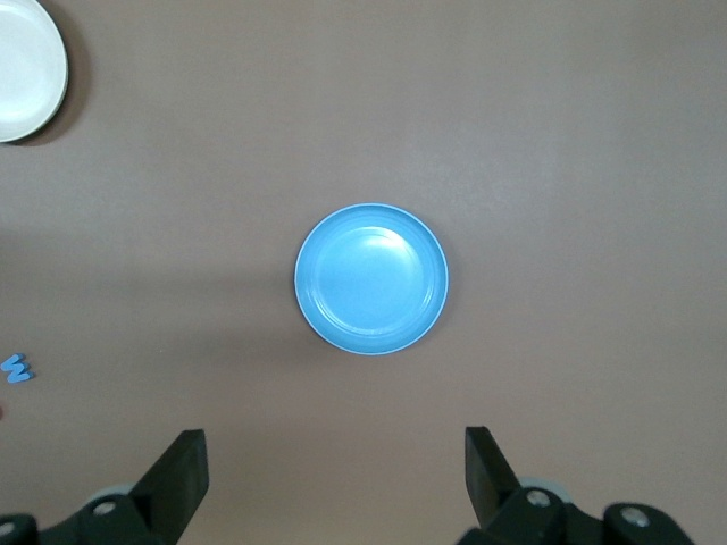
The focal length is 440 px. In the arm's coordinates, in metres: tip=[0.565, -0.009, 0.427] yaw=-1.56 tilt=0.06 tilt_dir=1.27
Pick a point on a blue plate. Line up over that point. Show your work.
Blue plate: pixel (372, 277)
Spot straight below the gripper: (372, 287)
Offset right in the image ≈ -0.001 m
Offset up in the image ≈ 0.014 m
Image right, in the arm's axes = (cos(yaw), sin(yaw)) = (cos(-1.56), sin(-1.56)) = (0.011, -1.000)
Image up, in the arm's axes = (-sin(yaw), cos(yaw)) = (1.000, 0.011)
Move = offset right * image right + offset up * image up = -0.001 * (0.011, -1.000) + 0.014 * (1.000, 0.011) = (0.014, 0.001) m
New position = tip + move = (0.565, -0.009) + (0.014, 0.001) = (0.579, -0.008) m
Length of the move = sqrt(0.014^2 + 0.001^2) = 0.014 m
Lined up before the move (within 0.02 m)? 0.014 < 0.02, so yes
